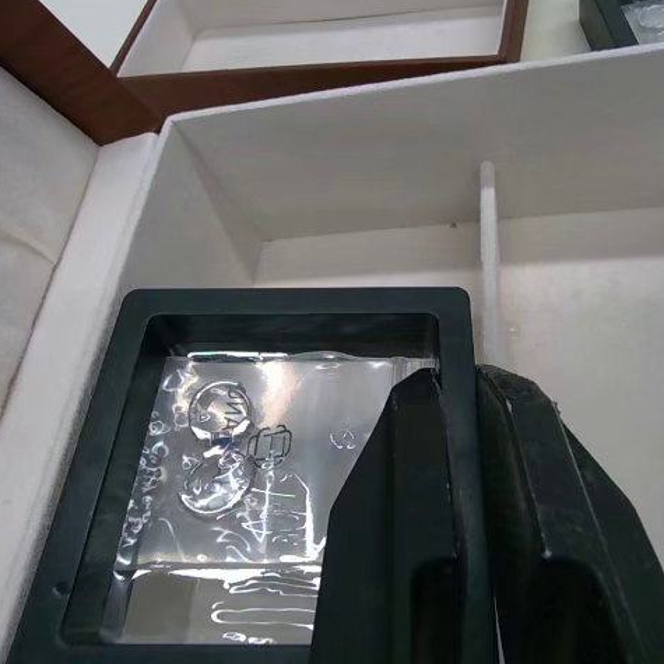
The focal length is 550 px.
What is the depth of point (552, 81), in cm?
11.7
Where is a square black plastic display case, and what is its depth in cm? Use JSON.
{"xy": [358, 322], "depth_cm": 10.3}
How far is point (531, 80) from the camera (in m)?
0.117
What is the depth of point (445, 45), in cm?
20.2
